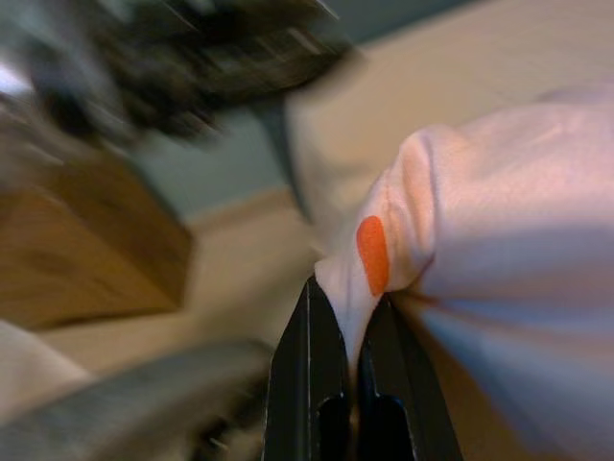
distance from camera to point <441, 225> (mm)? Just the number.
78
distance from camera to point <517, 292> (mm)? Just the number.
74
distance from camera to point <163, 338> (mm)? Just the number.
894
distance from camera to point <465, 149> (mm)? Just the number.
91
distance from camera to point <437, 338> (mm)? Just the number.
85
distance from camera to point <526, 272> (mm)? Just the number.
73
